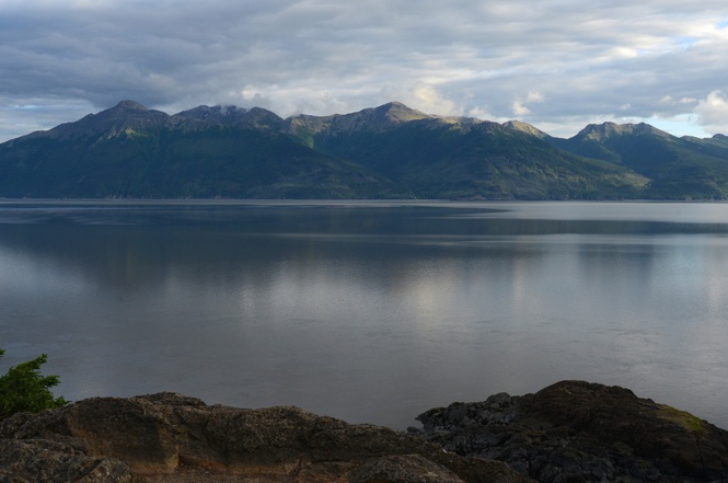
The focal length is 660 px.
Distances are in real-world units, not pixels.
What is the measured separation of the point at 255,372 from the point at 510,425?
17.5 m

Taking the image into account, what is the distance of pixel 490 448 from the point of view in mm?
32112

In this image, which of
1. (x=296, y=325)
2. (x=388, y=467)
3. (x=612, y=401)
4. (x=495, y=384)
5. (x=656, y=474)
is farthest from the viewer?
(x=296, y=325)

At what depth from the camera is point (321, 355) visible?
4937 centimetres

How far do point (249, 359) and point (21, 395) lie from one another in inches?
935

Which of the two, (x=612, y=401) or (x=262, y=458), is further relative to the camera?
(x=612, y=401)

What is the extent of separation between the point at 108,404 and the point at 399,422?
2248 centimetres

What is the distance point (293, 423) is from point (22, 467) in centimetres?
864

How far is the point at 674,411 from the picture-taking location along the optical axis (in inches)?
1361

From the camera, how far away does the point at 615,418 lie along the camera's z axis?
34139 millimetres

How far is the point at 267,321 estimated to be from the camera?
60568 millimetres

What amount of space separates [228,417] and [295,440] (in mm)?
1913

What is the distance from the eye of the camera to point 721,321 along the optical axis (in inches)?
2565

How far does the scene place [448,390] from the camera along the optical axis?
4263 centimetres

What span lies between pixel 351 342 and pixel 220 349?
10537 millimetres

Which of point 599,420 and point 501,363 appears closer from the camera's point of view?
point 599,420

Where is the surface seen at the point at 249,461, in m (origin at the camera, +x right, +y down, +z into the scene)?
(-3.01, 5.68, 17.27)

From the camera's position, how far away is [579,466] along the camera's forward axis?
97.4ft

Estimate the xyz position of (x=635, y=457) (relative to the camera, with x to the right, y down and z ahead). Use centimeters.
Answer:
(1215, 969, 3186)

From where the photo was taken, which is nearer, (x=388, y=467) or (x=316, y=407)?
(x=388, y=467)

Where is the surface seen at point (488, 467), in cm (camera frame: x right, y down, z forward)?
(321, 590, 1816)

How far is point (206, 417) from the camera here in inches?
702

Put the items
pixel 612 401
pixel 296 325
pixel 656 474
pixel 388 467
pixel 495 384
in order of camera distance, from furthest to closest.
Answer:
pixel 296 325, pixel 495 384, pixel 612 401, pixel 656 474, pixel 388 467
